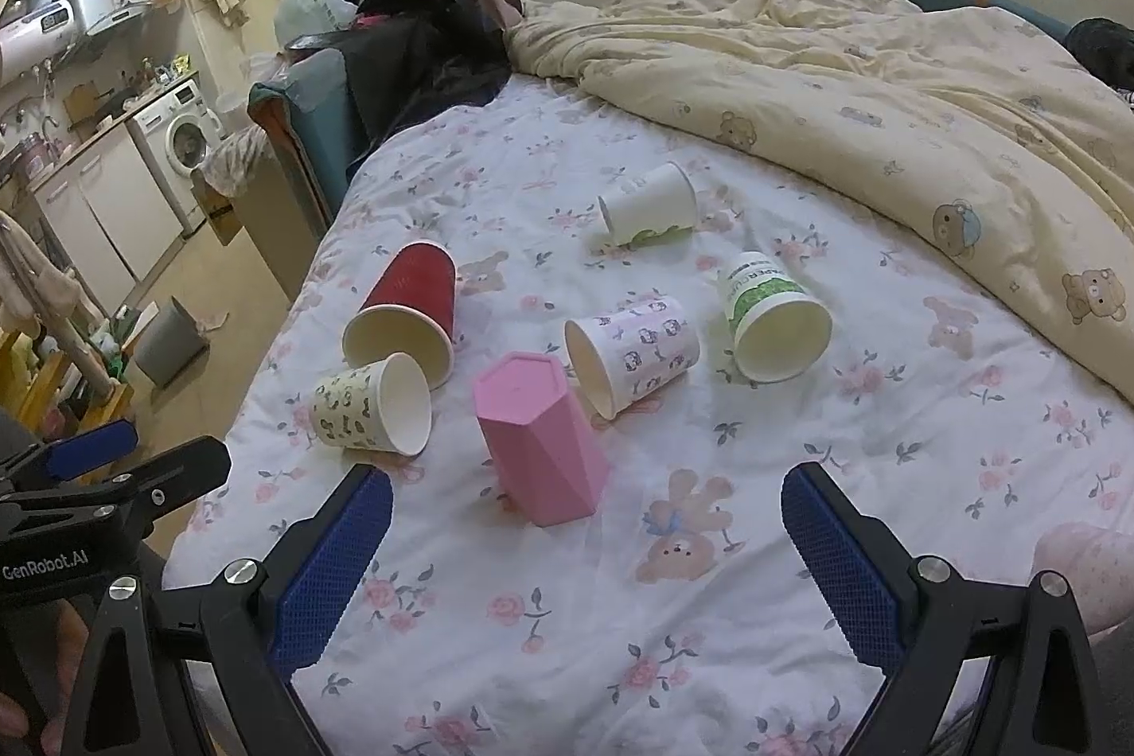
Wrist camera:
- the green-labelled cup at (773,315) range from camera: 29.8 cm.
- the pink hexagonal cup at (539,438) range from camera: 23.3 cm.
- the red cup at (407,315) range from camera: 32.6 cm.
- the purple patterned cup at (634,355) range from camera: 29.4 cm.
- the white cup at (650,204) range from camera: 43.7 cm.
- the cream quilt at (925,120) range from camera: 44.8 cm.
